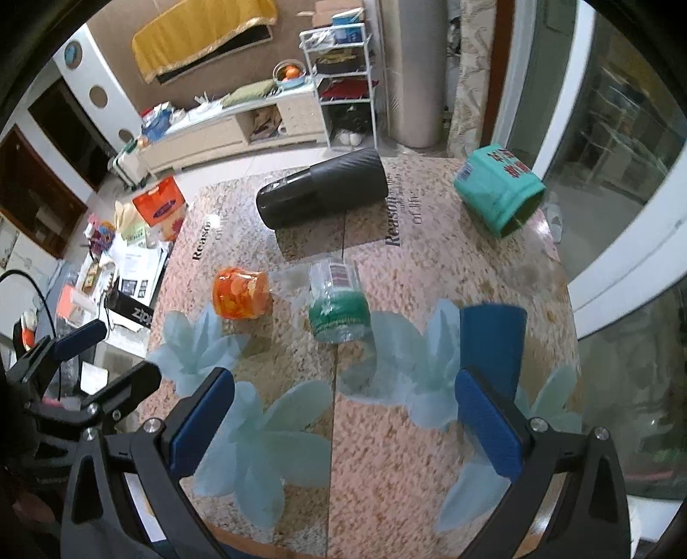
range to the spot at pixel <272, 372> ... 301 mm.
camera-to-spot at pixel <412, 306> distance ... 308 mm.
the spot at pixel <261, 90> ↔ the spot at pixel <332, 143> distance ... 614 mm.
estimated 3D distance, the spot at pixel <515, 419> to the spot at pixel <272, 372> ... 281 mm.
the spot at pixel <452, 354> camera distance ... 279 mm.
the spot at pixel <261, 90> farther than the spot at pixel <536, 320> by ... 969 mm.
